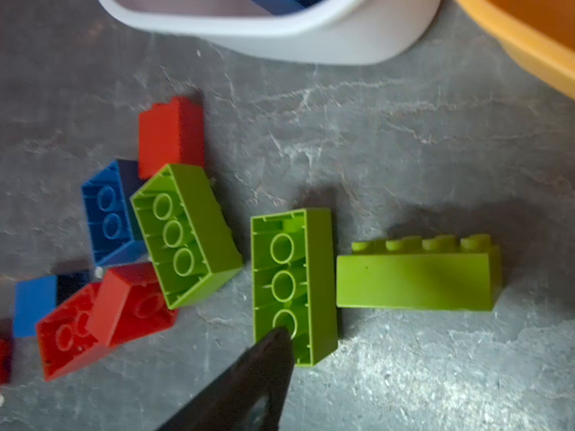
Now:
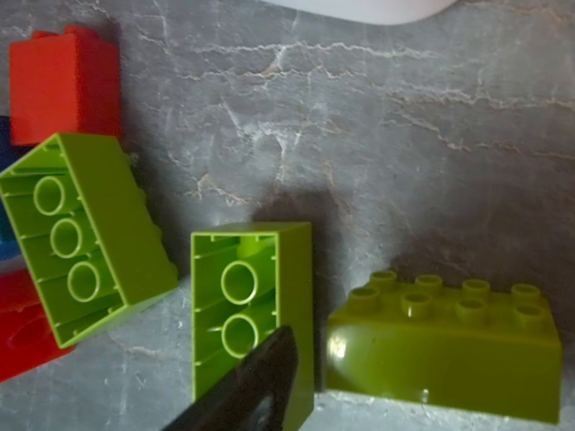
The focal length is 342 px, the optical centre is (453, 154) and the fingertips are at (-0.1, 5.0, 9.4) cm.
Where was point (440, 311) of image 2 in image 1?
[411, 245]
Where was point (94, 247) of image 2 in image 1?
[190, 236]
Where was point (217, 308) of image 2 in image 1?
[268, 271]
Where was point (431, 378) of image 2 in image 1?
[406, 288]
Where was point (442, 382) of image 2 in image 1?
[414, 290]
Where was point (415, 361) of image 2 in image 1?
[395, 278]
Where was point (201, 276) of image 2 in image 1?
[257, 248]
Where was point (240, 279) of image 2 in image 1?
[283, 246]
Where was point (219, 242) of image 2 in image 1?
[269, 223]
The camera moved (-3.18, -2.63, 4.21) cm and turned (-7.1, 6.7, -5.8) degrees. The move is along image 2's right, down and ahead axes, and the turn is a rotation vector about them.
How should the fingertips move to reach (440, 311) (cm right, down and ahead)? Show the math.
Match in image 1: (411, 245)
Lens distortion: small
With the camera's turn undone = (411, 245) rotated by (7.1, -6.7, 5.8) degrees = (364, 196)
Disparity in y = 196 - 311 = -115 px
Pixels from centre = 196 - 154 = 42 px
Depth = (focal length × move down - pixels from centre × move ahead) / disparity = (342 × (-2.63) - 42 × 4.21) / (-115) = (-899.46 - 176.82) / (-115) = -1076.28 / (-115) = 9.4 cm
Right of the camera ≈ -0.3 cm
Down from the camera ≈ 4.0 cm
Offset = (right, down, depth) - fingertips = (-0.3, 4.0, 9.4) - (-0.1, 5.0, 9.4) = (-0.2, -1.0, 0.0) cm
Would the fingertips close on that exact spot? yes
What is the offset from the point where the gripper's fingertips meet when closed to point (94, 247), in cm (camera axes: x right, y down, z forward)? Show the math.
Match in image 1: (190, 236)
Lens distortion: small
With the camera's turn undone = (190, 236) rotated by (7.1, -6.7, 5.8) degrees = (120, 167)
Disparity in y = 167 - 247 = -80 px
Pixels from centre = 167 - 154 = 13 px
Depth = (focal length × move down - pixels from centre × move ahead) / disparity = (342 × (-2.63) - 13 × 4.21) / (-80) = (-899.46 - 54.73) / (-80) = -954.19 / (-80) = 11.9 cm
Right of the camera ≈ -12.5 cm
Down from the camera ≈ 3.0 cm
Offset = (right, down, depth) - fingertips = (-12.5, 3.0, 11.9) - (-0.1, 5.0, 9.4) = (-12.4, -2.0, 2.5) cm
Would the fingertips close on that exact spot? no
